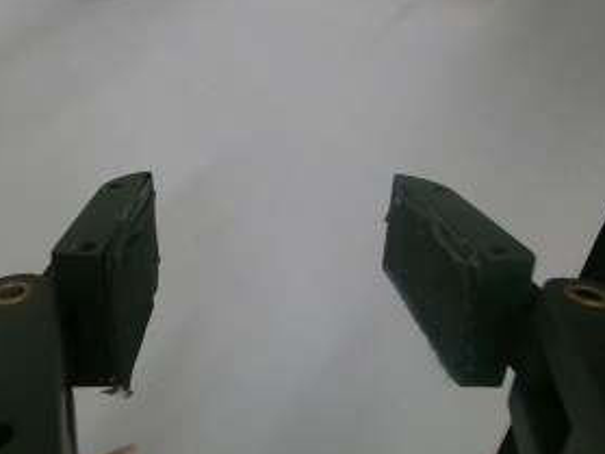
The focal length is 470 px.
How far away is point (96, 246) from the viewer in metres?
0.07

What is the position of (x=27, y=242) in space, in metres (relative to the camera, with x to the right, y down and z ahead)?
(-0.100, 0.006, 0.160)

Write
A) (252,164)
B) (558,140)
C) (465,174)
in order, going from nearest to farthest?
(252,164)
(465,174)
(558,140)

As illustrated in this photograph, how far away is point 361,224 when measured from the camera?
21.0 cm

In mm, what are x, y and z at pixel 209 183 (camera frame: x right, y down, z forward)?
(-39, -18, 193)

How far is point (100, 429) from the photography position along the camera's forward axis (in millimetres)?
146

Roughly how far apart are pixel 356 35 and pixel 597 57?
16.4 centimetres

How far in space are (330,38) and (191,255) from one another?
0.467ft

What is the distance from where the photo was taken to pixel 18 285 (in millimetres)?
72

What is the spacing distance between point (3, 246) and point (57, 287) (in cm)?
10.7

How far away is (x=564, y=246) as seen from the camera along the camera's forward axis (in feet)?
0.80

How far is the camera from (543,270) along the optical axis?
0.763ft

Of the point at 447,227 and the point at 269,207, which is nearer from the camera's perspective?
the point at 447,227

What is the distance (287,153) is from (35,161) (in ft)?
0.34

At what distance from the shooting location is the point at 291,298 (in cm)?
18.6

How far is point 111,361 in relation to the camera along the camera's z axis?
0.08 m

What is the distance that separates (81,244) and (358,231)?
14.6 centimetres

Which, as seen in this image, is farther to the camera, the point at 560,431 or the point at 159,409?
the point at 159,409

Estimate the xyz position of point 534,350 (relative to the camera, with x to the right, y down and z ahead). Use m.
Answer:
(0.036, 0.019, 0.079)

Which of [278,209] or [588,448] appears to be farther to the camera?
[278,209]

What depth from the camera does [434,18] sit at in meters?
0.28

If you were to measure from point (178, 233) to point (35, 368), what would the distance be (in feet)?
0.41

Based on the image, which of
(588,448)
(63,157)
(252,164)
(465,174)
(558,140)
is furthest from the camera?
(558,140)
